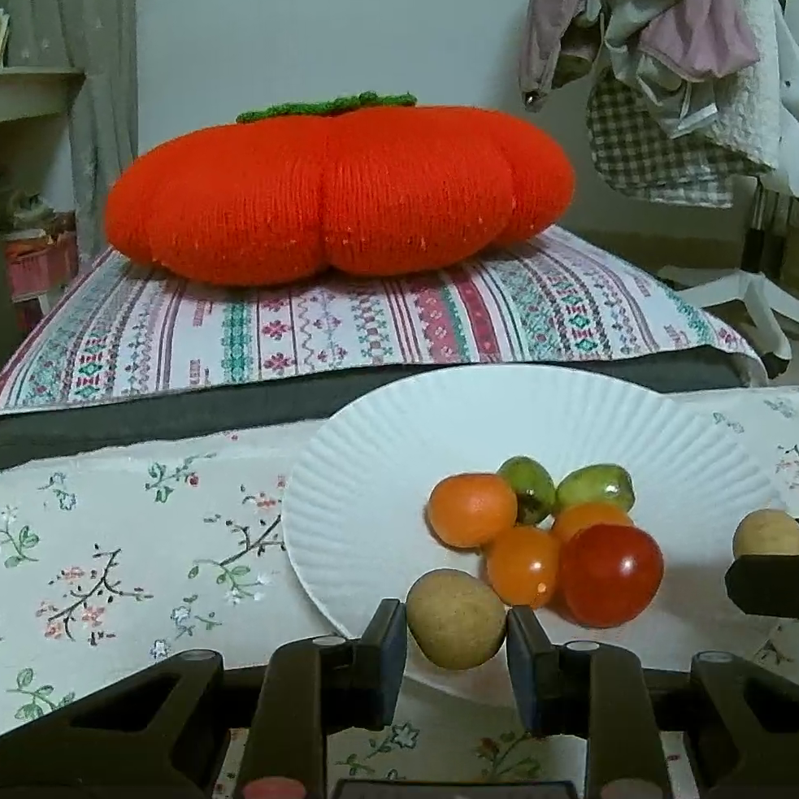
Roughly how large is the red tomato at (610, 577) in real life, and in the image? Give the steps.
Physical span ~ 3.7 cm
Edge pixels: (607, 627), (615, 525)
Span in the image = sqrt((615 - 607)**2 + (627 - 525)**2) = 102 px
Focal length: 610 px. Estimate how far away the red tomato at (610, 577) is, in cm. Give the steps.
Depth = focal length * physical span / span in the image = 610 * 3.7 / 102 = 22.1 cm
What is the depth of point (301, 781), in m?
0.063
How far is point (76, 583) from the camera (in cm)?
23.4
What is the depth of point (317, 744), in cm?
7.2
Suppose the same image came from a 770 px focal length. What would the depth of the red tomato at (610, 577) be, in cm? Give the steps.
Depth = focal length * physical span / span in the image = 770 * 3.7 / 102 = 27.9 cm
